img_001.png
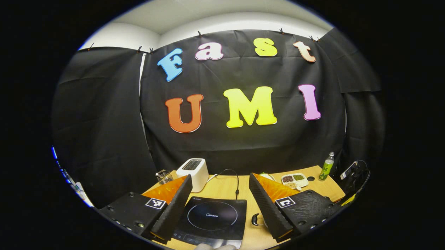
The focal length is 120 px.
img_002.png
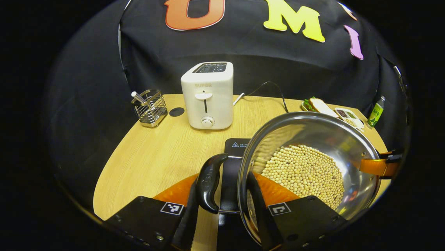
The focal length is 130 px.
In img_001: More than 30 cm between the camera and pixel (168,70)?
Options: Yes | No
Yes
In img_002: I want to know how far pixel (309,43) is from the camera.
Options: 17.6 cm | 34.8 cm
34.8 cm
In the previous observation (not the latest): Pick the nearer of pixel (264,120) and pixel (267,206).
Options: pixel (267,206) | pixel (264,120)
pixel (267,206)
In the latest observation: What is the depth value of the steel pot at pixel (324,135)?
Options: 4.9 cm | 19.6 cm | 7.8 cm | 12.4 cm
19.6 cm
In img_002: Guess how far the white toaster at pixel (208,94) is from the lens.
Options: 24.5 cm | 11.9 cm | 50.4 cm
24.5 cm
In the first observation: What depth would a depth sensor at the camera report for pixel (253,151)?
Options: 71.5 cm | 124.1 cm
71.5 cm
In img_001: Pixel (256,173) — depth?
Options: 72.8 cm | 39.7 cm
72.8 cm
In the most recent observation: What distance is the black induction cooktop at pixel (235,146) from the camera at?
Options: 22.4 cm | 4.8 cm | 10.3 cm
22.4 cm
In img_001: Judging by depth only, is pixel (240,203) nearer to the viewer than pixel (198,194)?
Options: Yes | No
Yes
